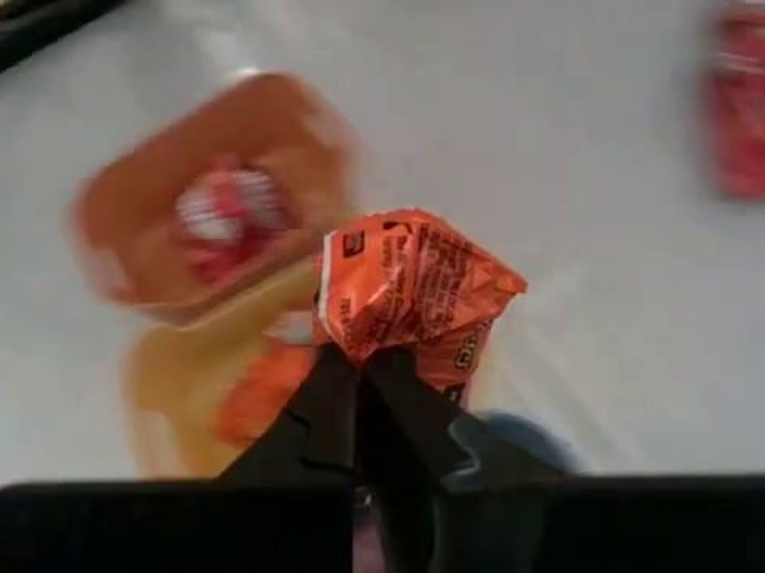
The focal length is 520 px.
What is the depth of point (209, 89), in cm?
40.4
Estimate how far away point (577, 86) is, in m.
0.325
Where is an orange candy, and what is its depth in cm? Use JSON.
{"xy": [416, 300], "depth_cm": 9.9}
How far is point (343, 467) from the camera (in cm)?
6.0
